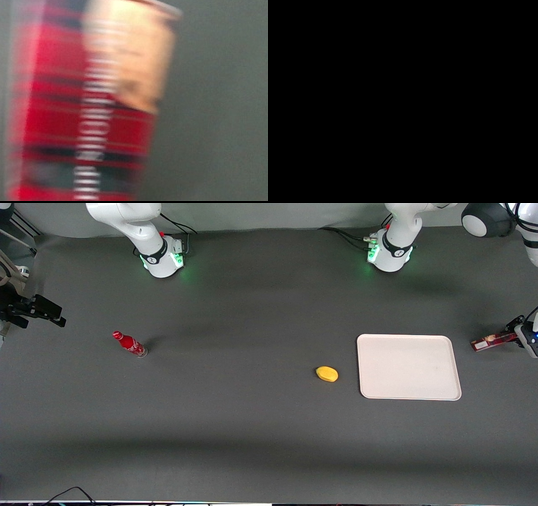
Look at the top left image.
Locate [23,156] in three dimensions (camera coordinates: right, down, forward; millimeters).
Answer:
(-37, 19, 111)

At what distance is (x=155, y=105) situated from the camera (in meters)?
0.199

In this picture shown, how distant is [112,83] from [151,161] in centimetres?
9.8

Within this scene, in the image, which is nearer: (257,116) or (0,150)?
(0,150)

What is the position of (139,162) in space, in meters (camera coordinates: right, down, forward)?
(0.003, 0.036, 0.203)

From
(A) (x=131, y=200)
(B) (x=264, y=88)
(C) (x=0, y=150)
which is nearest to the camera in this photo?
(C) (x=0, y=150)

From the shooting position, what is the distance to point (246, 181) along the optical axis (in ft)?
0.776

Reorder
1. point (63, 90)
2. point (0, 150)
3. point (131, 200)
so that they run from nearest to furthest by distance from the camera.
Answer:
point (63, 90) < point (0, 150) < point (131, 200)

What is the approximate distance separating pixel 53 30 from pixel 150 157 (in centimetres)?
11.3

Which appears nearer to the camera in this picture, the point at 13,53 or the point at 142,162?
the point at 13,53

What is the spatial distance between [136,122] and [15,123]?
75 millimetres

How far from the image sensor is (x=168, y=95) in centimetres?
20.7

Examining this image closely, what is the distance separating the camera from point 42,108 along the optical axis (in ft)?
0.372

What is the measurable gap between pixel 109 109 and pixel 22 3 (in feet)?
0.274

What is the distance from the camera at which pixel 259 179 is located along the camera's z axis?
0.240m

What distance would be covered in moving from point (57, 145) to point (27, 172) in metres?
0.014

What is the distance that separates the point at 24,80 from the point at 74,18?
6.4 centimetres

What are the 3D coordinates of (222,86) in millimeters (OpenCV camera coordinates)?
(51, -8, 221)

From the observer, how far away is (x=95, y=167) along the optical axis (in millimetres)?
116

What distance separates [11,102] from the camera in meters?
0.169

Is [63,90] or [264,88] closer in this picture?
[63,90]

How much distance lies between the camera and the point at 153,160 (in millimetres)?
207

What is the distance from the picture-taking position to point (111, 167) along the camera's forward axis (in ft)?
0.391
